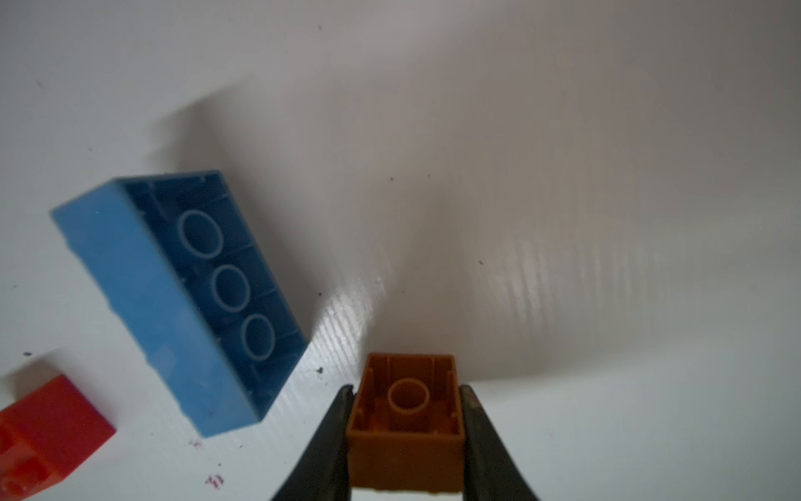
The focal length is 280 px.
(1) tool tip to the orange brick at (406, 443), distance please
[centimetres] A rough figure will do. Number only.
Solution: 2
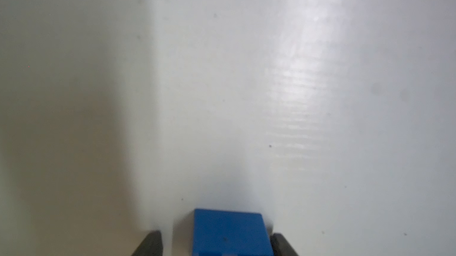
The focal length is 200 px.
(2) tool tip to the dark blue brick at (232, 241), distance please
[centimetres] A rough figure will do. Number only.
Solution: 2
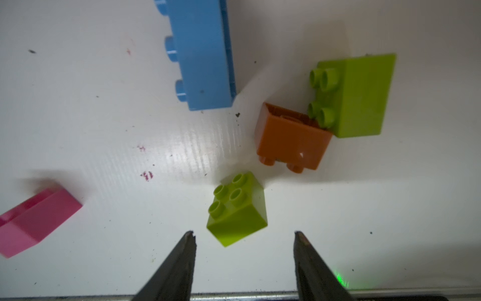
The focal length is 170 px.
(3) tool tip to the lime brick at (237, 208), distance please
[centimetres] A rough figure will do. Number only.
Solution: 2
